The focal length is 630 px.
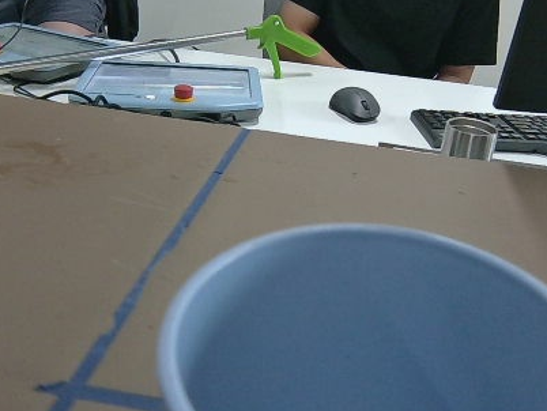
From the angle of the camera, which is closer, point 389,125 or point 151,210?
point 151,210

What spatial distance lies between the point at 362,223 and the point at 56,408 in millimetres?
285

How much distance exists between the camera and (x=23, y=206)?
0.50 meters

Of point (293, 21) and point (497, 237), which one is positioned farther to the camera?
point (293, 21)

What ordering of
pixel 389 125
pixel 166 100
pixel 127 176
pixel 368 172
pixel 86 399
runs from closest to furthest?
pixel 86 399 → pixel 127 176 → pixel 368 172 → pixel 166 100 → pixel 389 125

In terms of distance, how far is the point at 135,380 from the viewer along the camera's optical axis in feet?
1.12

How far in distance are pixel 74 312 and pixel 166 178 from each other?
192 millimetres

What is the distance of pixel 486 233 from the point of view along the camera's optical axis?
512 millimetres

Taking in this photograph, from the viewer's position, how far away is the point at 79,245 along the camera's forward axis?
45.3 centimetres

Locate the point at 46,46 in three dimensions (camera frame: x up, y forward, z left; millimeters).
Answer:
(297, 1174, 423)

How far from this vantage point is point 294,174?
23.09 inches

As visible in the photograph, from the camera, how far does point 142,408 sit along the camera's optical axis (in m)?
0.32

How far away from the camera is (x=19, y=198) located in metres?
0.51

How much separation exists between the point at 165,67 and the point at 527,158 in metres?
0.63

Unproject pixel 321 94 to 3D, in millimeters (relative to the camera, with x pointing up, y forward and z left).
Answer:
(205, 1148, -89)

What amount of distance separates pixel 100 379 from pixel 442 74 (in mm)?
1307

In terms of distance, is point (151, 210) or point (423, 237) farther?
point (151, 210)

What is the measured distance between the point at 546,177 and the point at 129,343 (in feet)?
1.48

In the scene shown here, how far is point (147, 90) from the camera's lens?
99.9 cm

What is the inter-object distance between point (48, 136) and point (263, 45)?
65.4 cm

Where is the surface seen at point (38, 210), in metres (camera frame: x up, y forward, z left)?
(-0.003, 0.492, 0.180)

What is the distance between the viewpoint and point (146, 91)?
99.1 cm

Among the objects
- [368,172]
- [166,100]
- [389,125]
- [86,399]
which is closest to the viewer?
[86,399]
